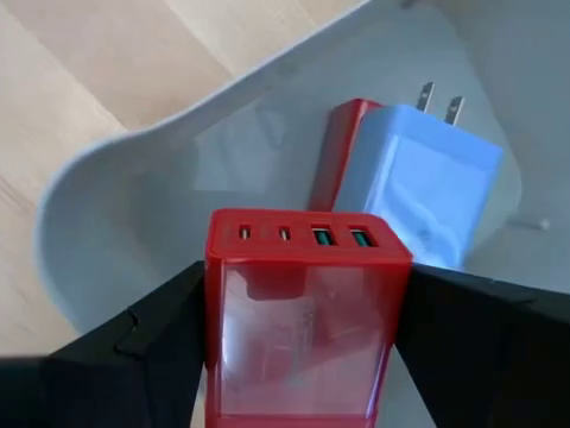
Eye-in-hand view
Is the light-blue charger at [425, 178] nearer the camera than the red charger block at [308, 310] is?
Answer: no
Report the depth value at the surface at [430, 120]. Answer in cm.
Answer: roughly 13 cm
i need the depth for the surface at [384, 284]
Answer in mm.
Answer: roughly 86 mm
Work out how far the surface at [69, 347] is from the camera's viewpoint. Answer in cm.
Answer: roughly 6 cm
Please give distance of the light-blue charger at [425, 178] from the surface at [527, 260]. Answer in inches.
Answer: roughly 3 in
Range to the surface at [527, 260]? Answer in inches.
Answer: roughly 7 in
